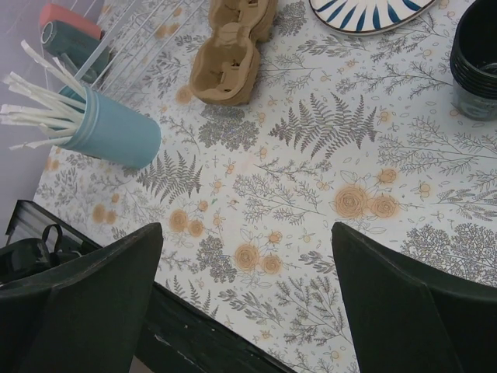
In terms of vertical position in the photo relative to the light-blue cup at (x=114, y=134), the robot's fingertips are further down.
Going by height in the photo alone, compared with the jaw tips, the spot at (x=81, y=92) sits higher.
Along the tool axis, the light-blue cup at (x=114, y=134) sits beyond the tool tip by 312 mm.
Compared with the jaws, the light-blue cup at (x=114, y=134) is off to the left.
